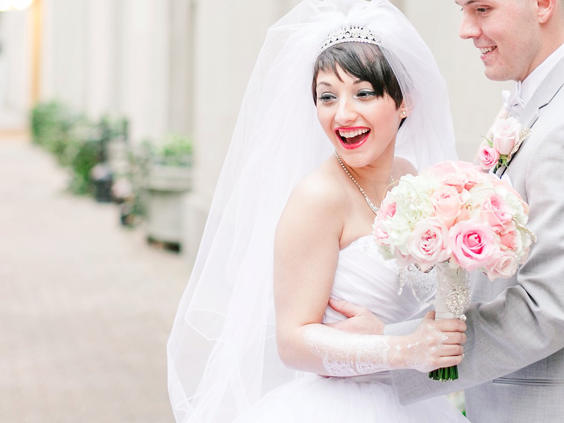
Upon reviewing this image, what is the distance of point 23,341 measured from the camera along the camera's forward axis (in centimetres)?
879

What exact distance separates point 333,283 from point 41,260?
32.9ft

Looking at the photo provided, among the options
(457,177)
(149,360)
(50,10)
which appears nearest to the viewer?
(457,177)

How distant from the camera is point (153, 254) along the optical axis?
1300 centimetres

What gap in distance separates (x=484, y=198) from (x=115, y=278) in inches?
370

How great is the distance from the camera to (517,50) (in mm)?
2807

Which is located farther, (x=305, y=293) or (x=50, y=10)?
(x=50, y=10)

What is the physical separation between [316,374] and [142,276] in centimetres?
868

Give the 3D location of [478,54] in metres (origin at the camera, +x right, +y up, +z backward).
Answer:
(1.06, 0.85, -5.60)

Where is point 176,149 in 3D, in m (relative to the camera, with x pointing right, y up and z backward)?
(-1.38, 0.81, -13.74)

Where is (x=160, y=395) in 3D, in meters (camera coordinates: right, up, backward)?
(-0.84, -1.27, -7.34)

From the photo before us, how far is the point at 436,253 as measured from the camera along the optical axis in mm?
2398

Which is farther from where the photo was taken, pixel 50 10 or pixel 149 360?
pixel 50 10

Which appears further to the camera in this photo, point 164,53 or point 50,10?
point 50,10

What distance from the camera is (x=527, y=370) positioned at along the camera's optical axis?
9.24 ft

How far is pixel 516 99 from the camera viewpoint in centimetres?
296

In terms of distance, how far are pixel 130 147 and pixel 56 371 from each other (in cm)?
995

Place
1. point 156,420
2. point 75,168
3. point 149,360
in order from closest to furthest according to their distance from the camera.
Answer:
point 156,420 → point 149,360 → point 75,168

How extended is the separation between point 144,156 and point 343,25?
11.1 m

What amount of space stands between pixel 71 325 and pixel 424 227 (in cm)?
736

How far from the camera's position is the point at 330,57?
9.91 feet

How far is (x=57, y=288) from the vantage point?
11.0 meters

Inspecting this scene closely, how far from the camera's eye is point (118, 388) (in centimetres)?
751
